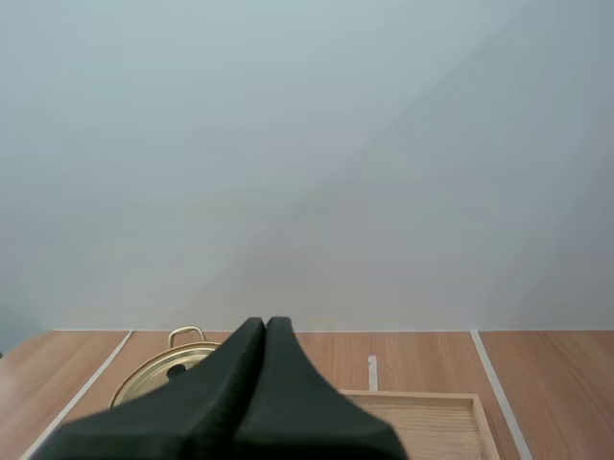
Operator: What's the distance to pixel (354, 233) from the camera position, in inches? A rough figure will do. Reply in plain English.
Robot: The range from the camera to pixel (354, 233) is 22 in.
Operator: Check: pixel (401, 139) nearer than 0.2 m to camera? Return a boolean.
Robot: false
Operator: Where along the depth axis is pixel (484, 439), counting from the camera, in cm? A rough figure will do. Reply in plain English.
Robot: From where the picture was taken, pixel (484, 439) is about 41 cm away.
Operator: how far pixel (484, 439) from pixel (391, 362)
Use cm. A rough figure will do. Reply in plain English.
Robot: The estimated distance from pixel (391, 362) to pixel (484, 439) is 17 cm.
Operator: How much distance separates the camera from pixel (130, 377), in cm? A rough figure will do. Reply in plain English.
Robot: The distance between the lens and pixel (130, 377) is 50 cm.
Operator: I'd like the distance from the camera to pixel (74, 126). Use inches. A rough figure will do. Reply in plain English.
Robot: Pixel (74, 126) appears at a camera distance of 21 in.
